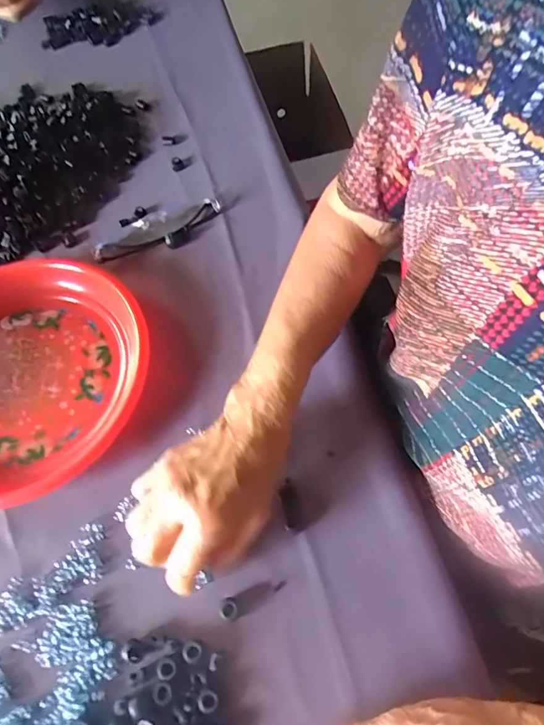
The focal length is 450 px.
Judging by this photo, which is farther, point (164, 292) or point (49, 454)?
point (164, 292)

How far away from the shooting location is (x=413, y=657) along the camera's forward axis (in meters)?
0.28

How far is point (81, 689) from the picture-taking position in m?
0.28

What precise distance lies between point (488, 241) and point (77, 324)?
351 mm

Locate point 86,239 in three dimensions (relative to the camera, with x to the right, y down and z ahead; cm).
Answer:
(-19.8, -12.9, 48.1)

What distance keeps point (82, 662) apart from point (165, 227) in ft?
1.27

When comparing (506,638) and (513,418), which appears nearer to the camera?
(513,418)

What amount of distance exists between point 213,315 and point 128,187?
20.5 centimetres

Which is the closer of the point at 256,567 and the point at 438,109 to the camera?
the point at 438,109

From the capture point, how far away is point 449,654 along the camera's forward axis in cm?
27.6

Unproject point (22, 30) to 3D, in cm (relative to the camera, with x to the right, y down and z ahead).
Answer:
(-34.6, -45.9, 64.5)

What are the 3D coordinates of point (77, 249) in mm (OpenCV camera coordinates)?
(-202, -116, 471)

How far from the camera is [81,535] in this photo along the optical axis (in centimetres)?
32.8

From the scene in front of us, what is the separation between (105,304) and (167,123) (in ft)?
0.90

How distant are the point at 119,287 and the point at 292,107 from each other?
870 mm

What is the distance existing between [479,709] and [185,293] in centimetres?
38.0

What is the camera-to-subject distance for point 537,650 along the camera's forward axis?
545 millimetres

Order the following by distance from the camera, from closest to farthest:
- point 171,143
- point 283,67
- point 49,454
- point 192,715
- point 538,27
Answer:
point 538,27, point 192,715, point 49,454, point 171,143, point 283,67

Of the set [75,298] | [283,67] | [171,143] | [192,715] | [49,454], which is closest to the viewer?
[192,715]

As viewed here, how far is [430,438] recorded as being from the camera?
0.32 m

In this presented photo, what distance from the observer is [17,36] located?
25.35 inches

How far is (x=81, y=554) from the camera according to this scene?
0.32 m

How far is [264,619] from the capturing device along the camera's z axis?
0.968 feet
